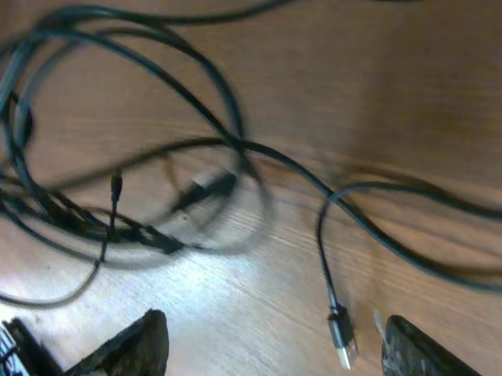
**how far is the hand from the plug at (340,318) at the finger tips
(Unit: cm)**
About 10.9cm.

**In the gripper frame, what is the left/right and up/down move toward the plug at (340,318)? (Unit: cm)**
3.3cm right, 6.8cm down.

